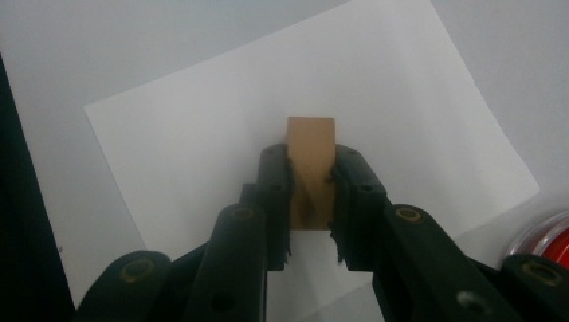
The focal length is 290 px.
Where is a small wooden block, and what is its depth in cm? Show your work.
Position in the image: (310, 137)
Edge pixels: (311, 118), (311, 228)
Size in the image = 228 - 118 = 110 px
Real size ~ 3.4 cm
Distance from the camera = focal length * real size / size in the image = 290 * 3.4 / 110 = 9.0 cm
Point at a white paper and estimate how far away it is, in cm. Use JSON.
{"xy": [364, 67], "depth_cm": 12.0}
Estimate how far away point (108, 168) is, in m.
0.108
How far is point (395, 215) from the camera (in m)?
0.071
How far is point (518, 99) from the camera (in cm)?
12.4
